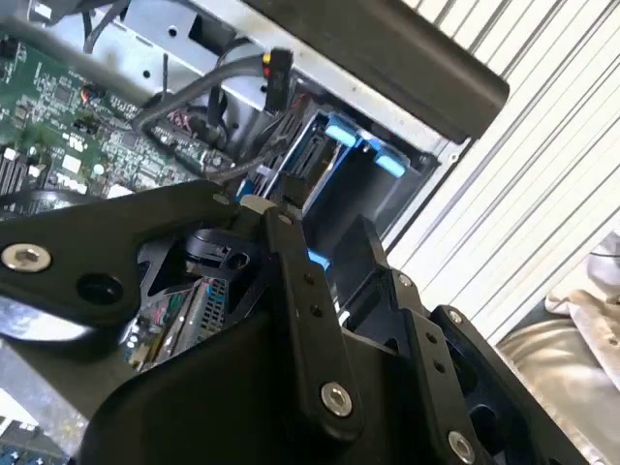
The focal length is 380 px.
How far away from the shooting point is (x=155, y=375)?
6.1 centimetres

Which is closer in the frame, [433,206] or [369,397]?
[369,397]

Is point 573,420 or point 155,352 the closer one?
point 155,352

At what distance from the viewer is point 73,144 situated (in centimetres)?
32.3

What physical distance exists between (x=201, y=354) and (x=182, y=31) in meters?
0.22

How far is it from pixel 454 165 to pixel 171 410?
179 millimetres

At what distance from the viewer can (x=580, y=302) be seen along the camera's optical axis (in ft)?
2.42

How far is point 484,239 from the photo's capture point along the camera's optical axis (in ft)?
1.34

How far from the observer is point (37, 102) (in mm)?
308

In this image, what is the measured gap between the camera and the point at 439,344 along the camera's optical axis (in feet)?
0.30

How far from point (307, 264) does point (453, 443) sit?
0.05m

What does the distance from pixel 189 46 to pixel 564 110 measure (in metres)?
0.33

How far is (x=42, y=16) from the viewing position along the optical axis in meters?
0.17

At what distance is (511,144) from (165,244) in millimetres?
367

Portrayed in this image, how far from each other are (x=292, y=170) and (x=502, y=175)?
0.858 feet

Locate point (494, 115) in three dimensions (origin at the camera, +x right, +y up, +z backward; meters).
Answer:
(0.090, 0.056, -0.183)

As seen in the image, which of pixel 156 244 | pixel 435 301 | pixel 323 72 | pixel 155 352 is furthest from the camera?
pixel 435 301

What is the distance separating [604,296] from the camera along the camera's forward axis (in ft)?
2.47

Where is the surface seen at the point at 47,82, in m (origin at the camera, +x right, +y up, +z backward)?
(-0.208, 0.119, -0.303)

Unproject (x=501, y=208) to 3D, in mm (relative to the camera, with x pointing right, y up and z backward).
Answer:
(199, 24, -393)

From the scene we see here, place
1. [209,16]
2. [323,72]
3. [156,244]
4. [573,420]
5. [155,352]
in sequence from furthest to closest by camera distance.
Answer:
[573,420] → [155,352] → [209,16] → [323,72] → [156,244]

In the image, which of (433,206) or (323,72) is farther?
(433,206)

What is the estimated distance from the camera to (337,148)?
207 mm
